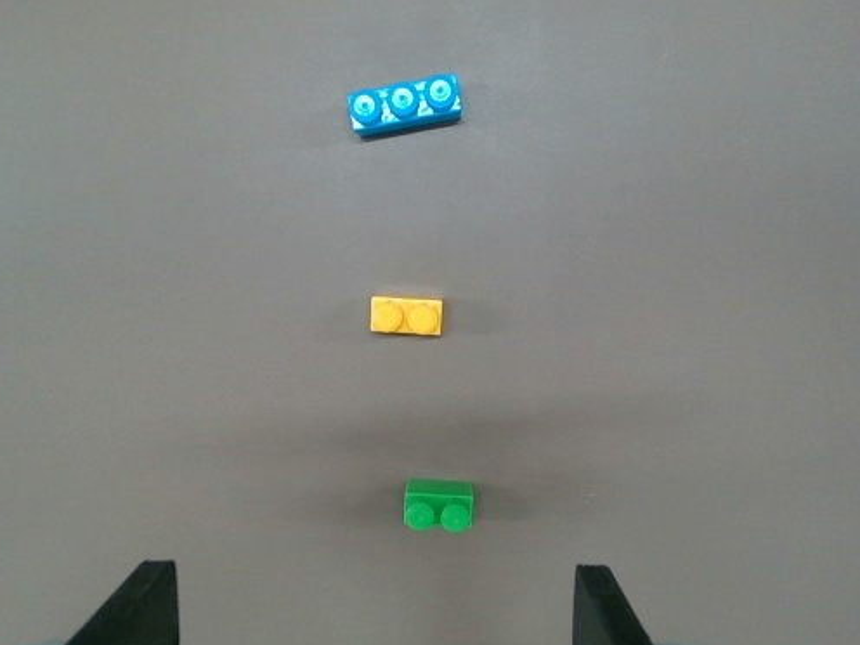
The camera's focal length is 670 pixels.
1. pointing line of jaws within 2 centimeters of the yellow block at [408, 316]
no
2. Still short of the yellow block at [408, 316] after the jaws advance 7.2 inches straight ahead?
yes
